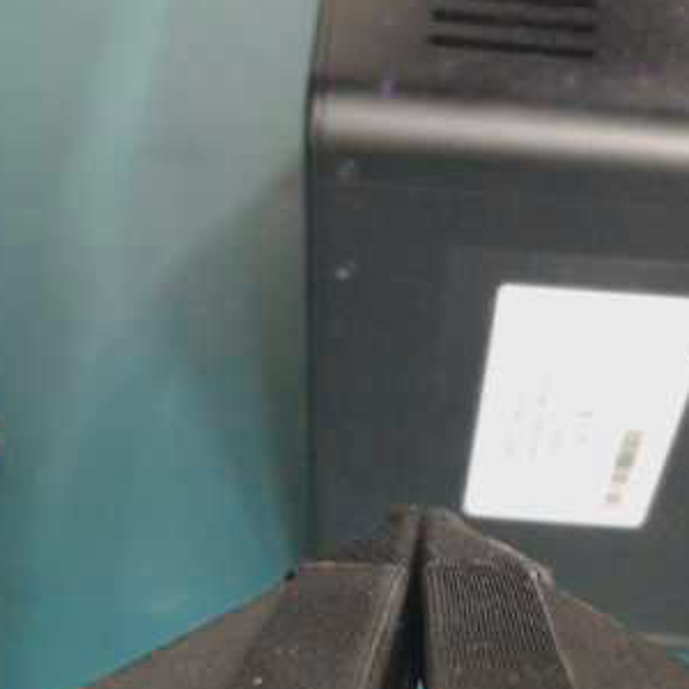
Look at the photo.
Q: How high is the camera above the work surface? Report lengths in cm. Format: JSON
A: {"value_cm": 37.1}
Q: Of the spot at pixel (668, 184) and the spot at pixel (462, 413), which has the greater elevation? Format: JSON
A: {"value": "spot at pixel (668, 184)"}
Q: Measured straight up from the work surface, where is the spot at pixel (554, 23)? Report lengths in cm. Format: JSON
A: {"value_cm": 19.8}
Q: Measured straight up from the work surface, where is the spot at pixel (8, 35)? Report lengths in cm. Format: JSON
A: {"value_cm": 0.0}
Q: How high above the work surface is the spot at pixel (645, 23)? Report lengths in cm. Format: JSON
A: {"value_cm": 19.8}
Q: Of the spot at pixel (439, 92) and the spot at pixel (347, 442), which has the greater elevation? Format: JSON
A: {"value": "spot at pixel (439, 92)"}
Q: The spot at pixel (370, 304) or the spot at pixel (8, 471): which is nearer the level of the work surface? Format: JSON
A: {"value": "spot at pixel (8, 471)"}
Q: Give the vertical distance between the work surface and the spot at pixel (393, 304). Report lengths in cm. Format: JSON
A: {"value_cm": 14.9}
